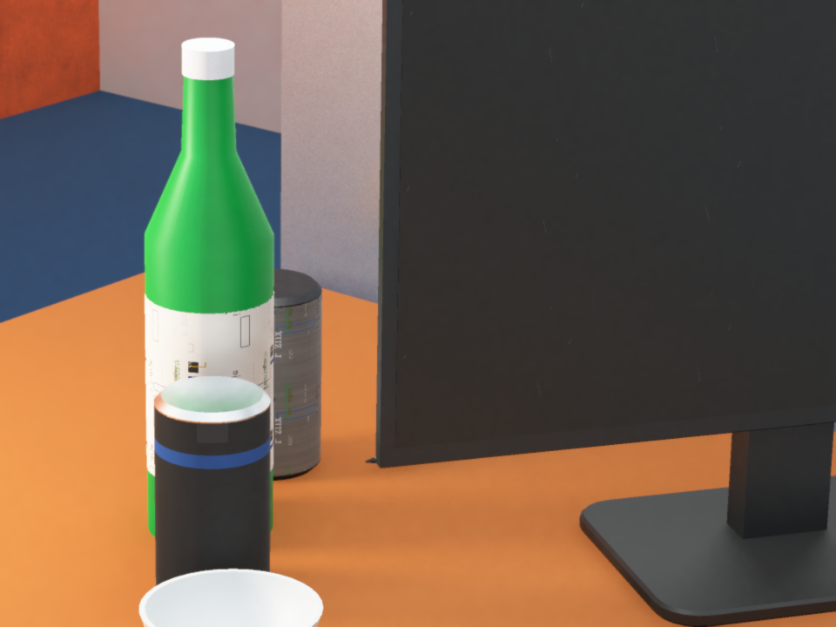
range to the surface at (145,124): 17.4 feet
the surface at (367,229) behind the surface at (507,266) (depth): 2.2 feet
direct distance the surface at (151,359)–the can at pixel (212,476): 0.4 feet
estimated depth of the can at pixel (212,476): 5.5 feet
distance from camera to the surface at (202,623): 5.5 feet
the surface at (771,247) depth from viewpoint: 5.7 feet
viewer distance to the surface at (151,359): 5.8 feet
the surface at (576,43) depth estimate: 5.4 feet
